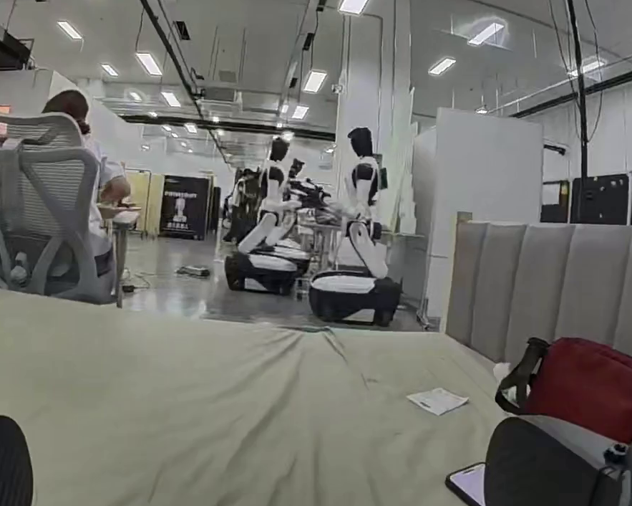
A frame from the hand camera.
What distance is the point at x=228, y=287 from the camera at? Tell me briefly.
Maybe 4.008m.

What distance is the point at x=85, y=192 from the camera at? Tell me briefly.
Maybe 1.140m.

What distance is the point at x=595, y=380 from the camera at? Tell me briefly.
Maybe 0.531m.

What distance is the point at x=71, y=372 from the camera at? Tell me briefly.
Maybe 0.614m.

